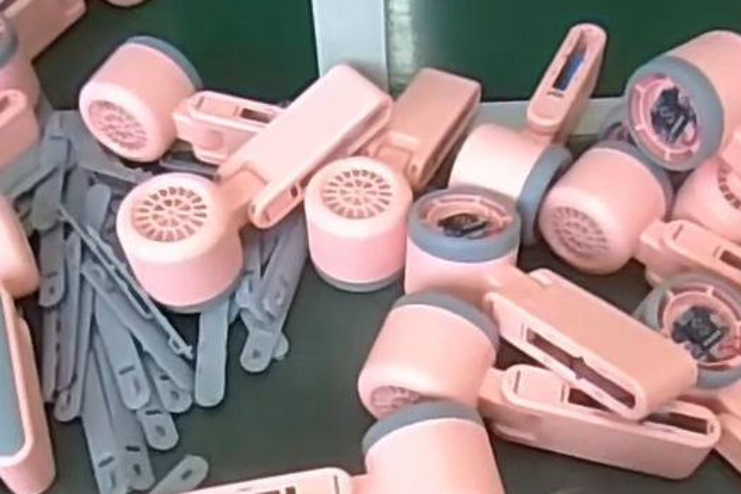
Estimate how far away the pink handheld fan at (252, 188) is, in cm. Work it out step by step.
Edge pixels: (127, 263), (392, 104)
Real size ≈ 17.1 cm
Apparent size = √((392 − 127)² + (263 − 104)²) = 309 px
Focal length ≈ 940 px
Depth = focal length × real size ÷ apparent size = 940 × 17.1 ÷ 309 = 52.0 cm
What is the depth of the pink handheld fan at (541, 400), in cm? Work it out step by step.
Edge pixels: (368, 352), (718, 427)
Real size ≈ 17.6 cm
Apparent size = √((718 − 368)² + (427 − 352)²) = 358 px
Depth = focal length × real size ÷ apparent size = 940 × 17.6 ÷ 358 = 46.2 cm
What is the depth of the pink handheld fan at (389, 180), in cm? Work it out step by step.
Edge pixels: (434, 69), (334, 286)
Real size ≈ 14.2 cm
Apparent size = √((434 − 334)² + (286 − 69)²) = 239 px
Depth = focal length × real size ÷ apparent size = 940 × 14.2 ÷ 239 = 55.8 cm
